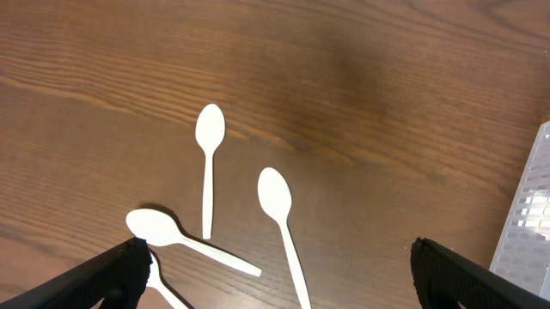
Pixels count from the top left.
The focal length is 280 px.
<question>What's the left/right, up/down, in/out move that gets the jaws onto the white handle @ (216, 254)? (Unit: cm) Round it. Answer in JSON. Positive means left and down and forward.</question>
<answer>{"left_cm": 7, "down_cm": 17, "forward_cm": 17}</answer>
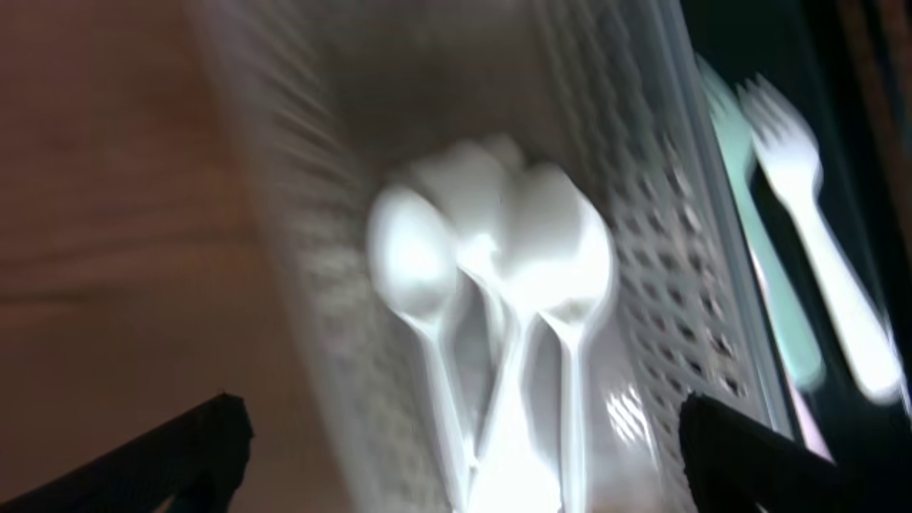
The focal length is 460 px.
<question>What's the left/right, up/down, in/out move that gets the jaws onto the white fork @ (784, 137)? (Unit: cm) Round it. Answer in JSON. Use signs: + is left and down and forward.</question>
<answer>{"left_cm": -15, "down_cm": -3, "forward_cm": 14}</answer>
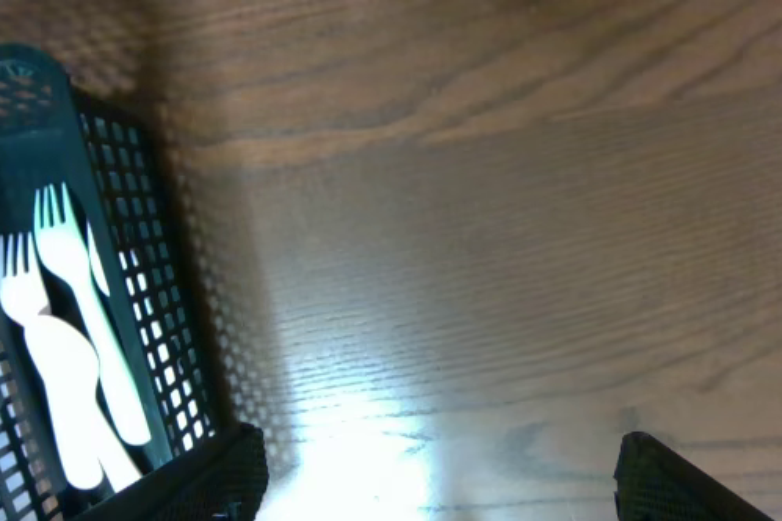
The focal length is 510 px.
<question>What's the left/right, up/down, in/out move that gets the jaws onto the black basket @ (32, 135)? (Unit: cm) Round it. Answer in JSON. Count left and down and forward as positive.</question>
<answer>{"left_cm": 23, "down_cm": -3, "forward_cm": 21}</answer>
